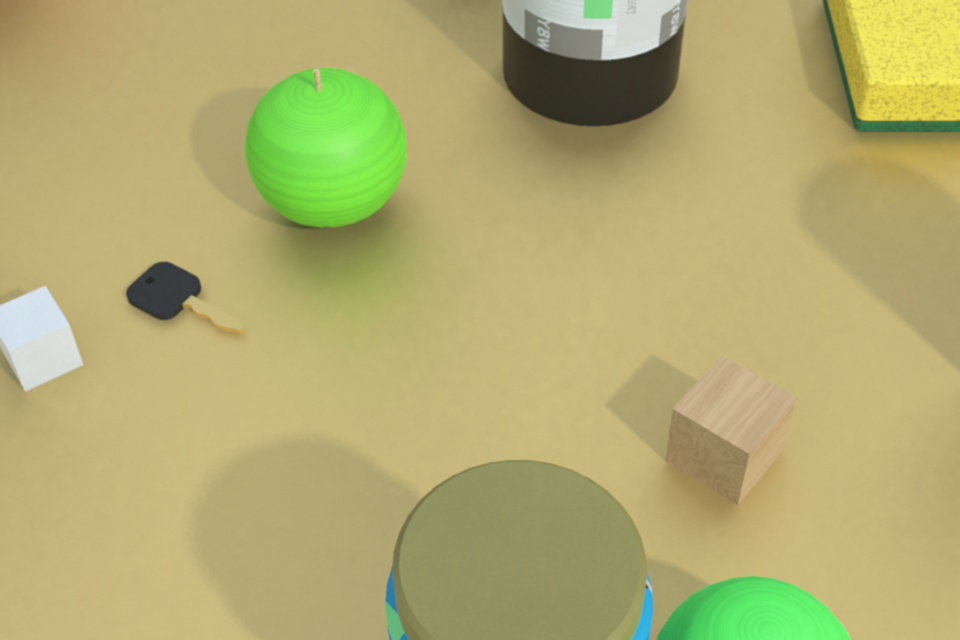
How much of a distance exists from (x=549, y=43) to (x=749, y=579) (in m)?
0.295

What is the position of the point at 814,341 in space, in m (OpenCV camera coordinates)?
(0.139, 0.009, 0.578)

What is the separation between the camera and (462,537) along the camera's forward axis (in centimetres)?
39.0

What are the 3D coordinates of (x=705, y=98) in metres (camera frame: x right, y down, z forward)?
(0.111, -0.109, 0.683)

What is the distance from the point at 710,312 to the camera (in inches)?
23.22

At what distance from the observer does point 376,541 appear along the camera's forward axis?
51.7 cm

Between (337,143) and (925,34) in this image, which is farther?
(925,34)

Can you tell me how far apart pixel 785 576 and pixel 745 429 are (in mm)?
55

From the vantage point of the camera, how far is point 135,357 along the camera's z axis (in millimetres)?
577

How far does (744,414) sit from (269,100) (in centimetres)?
24.1

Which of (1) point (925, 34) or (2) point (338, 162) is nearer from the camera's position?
(2) point (338, 162)

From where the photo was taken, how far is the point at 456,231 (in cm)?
62.4

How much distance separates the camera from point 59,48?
716 millimetres

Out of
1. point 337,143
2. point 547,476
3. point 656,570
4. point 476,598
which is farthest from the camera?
point 337,143

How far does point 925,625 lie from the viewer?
49.1 cm

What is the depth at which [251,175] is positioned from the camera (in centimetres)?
60.4

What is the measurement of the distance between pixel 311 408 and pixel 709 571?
16.9 cm

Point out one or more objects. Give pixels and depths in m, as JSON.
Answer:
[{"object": "key", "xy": [175, 296], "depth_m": 0.595}]
